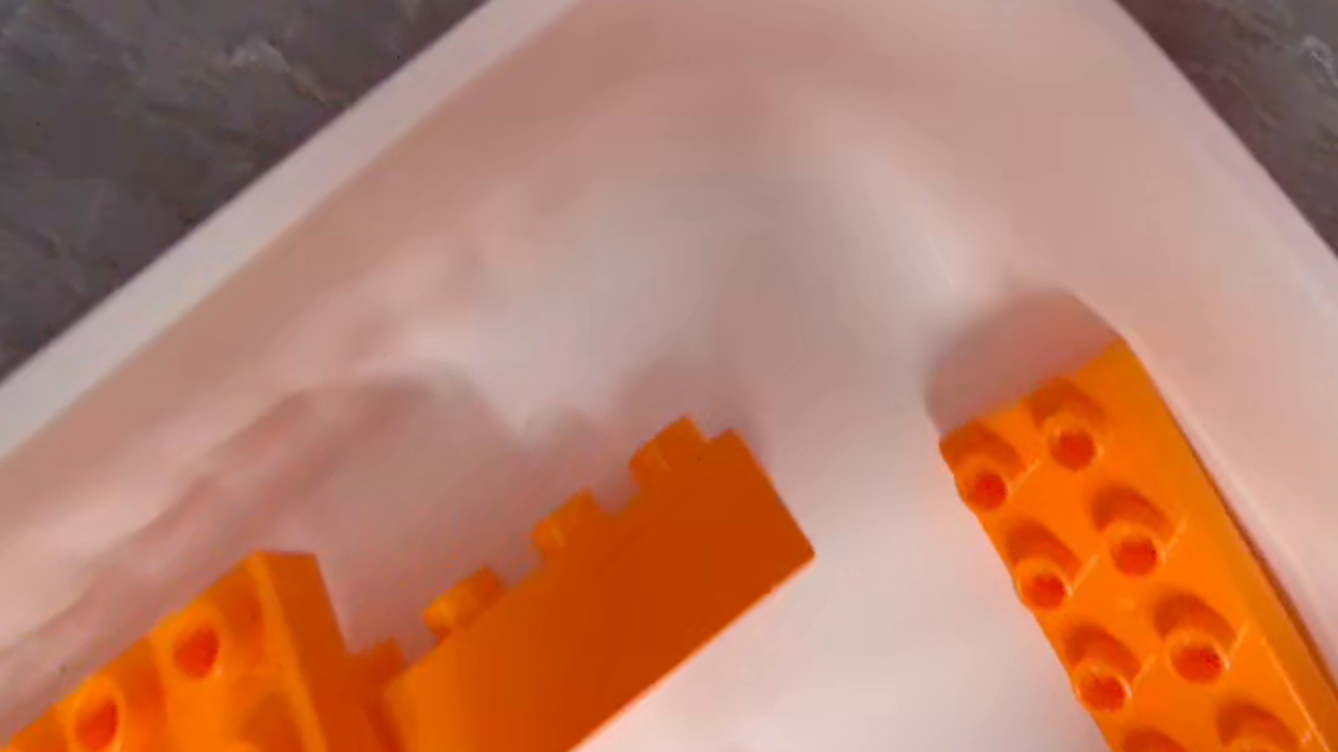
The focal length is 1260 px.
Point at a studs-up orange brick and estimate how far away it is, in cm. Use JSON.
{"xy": [1191, 665], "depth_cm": 17.4}
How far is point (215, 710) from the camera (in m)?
0.147
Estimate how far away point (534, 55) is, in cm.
13.6
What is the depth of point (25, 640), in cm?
16.2
